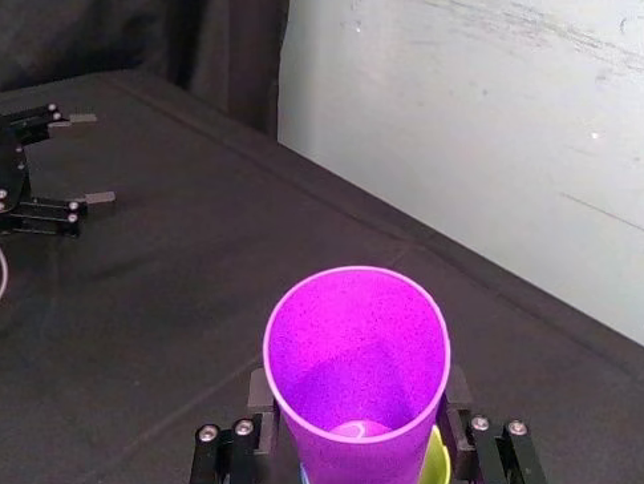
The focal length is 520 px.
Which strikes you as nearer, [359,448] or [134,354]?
[359,448]

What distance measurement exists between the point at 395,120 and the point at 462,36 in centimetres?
18.3

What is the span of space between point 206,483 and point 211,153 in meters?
0.511

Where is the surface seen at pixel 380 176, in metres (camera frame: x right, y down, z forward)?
(0.103, -0.116, 0.919)

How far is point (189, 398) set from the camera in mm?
351

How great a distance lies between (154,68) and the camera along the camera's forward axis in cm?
82.2

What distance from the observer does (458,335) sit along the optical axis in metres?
0.408

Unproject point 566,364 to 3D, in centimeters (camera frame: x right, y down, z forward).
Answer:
(18.2, 9.2, 39.1)

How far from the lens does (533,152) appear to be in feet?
2.255

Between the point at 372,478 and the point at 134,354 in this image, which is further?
the point at 134,354

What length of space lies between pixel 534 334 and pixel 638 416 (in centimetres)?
8.7

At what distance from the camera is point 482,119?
72.4cm

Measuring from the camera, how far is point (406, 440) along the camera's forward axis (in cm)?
15.2

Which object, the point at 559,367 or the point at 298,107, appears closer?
the point at 559,367

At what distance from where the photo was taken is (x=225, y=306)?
42.1cm

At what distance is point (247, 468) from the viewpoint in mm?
148

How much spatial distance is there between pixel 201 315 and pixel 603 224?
516 mm

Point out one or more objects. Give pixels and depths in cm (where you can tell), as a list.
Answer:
- yellow-green cup (436, 466)
- purple cup (355, 359): 19.6 cm
